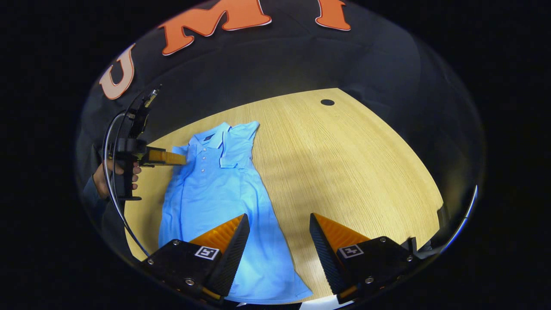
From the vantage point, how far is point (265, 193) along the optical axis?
262 millimetres

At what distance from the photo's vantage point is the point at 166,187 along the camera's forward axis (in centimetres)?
31.3

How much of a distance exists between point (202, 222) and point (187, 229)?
0.171ft

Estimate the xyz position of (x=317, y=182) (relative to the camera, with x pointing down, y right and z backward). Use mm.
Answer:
(54, 83, -266)

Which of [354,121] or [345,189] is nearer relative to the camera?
[345,189]

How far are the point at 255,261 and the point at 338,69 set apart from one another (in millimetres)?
741

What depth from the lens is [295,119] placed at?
41.3cm

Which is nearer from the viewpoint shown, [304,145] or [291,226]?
[291,226]

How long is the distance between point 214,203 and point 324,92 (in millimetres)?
612

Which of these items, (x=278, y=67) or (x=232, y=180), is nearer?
(x=232, y=180)

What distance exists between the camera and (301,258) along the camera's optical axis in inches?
6.80

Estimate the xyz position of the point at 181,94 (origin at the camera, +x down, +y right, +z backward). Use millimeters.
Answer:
(-274, -358, -375)

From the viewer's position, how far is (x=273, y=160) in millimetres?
320

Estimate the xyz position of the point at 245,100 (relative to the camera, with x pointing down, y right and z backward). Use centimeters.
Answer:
(-26.9, -12.7, -50.8)

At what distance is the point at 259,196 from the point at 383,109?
2.184 ft

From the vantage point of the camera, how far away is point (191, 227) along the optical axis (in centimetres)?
22.7

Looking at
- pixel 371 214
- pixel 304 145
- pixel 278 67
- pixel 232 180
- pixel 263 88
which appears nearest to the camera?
pixel 371 214

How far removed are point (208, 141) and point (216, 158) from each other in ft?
0.340

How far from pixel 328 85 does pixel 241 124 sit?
43.7cm

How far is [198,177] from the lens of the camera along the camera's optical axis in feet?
1.038

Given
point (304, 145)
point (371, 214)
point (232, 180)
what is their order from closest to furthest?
point (371, 214) < point (232, 180) < point (304, 145)

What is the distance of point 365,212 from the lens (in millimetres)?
204

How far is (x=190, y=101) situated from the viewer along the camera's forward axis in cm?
42.4
